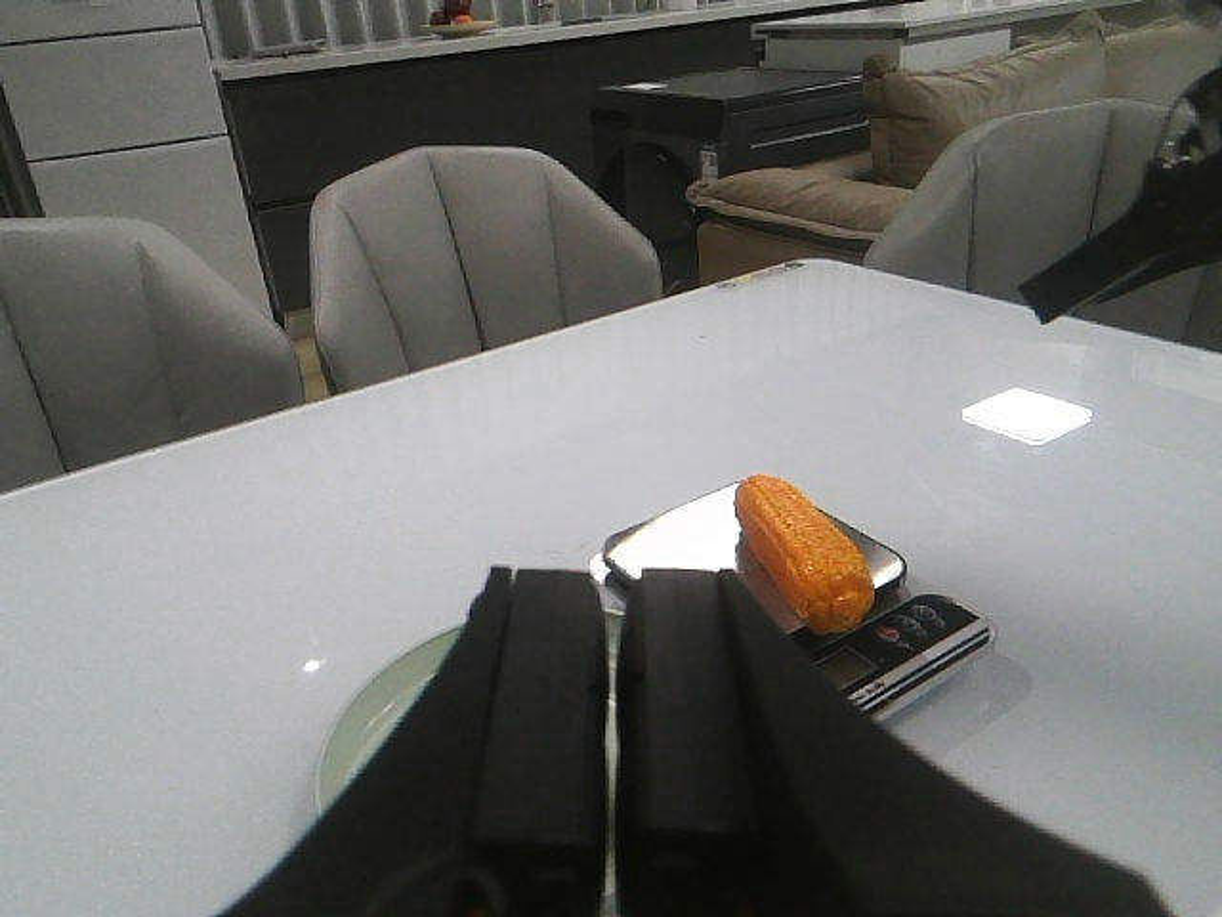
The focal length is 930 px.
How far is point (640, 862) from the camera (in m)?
0.081
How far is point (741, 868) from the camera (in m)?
0.080
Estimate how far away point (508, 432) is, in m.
0.821
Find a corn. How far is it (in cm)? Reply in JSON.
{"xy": [812, 562], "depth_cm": 47.9}
